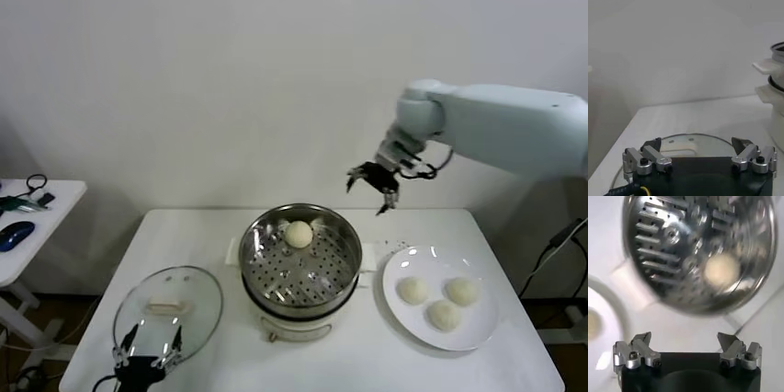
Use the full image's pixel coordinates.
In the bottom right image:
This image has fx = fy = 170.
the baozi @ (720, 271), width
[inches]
2.8
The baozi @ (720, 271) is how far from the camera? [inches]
13.7
